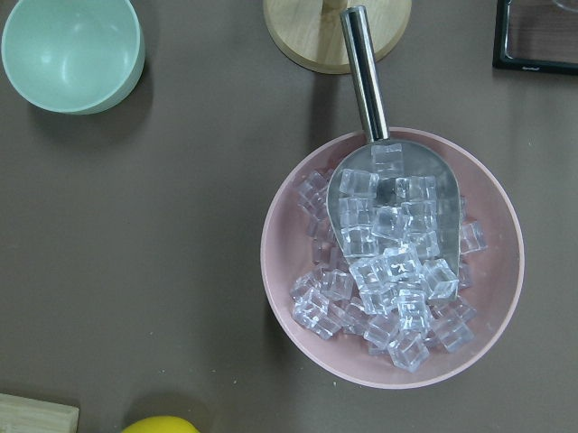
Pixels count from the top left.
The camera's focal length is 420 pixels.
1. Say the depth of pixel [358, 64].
11.7 in.
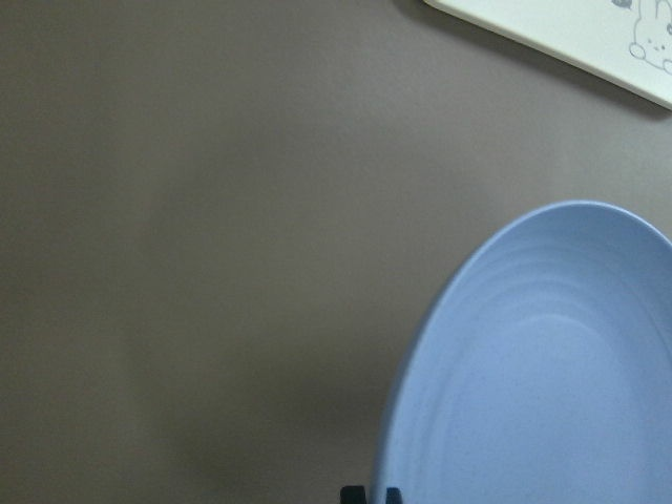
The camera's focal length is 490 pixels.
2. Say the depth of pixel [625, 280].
8.4 in.
